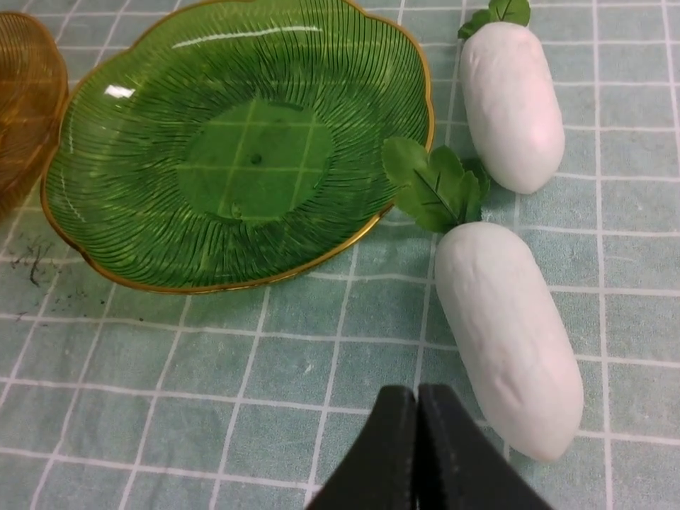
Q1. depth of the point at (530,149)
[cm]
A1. It's about 35.6 cm away.

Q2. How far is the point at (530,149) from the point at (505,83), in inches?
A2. Looks like 1.8 in.

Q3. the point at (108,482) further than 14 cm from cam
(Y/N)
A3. Y.

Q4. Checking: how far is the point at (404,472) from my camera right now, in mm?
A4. Approximately 85 mm.

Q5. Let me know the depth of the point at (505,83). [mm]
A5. About 371 mm from the camera.

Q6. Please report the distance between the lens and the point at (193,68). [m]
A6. 0.476 m.

